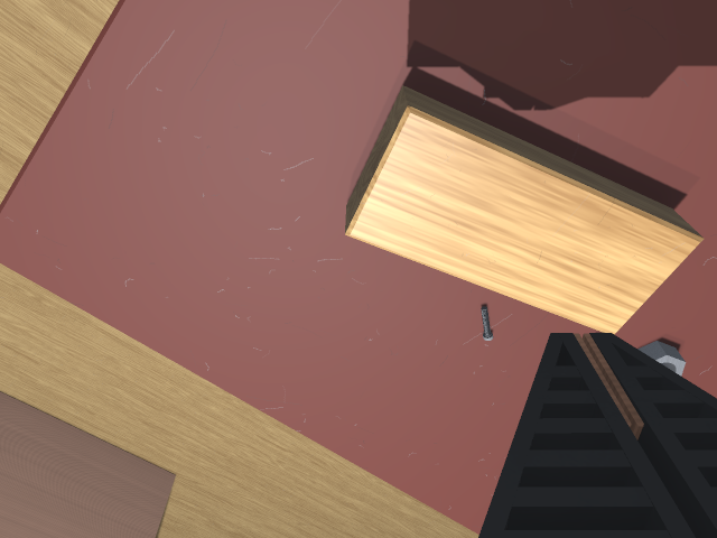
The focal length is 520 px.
<question>How much extra depth does the bolt at x=487, y=332 have over the point at x=631, y=311? Measure in centimetres. Number only.</question>
<answer>3.6</answer>
<question>How much extra depth does the point at x=615, y=297 have over the point at x=317, y=19? Measure in centimetres. Number only.</question>
<answer>3.0</answer>
<question>How much extra depth does the point at x=26, y=211 have over the block at x=512, y=216? Measure in centimetres. Number only.</question>
<answer>2.9</answer>
<question>How much extra depth does the point at x=56, y=240 have over the point at x=371, y=237? Measure in centimetres. Number only.</question>
<answer>3.2</answer>
<question>Has the point at x=694, y=47 got more than 37 centimeters of space between it and the camera? Answer yes or no.</question>
<answer>no</answer>
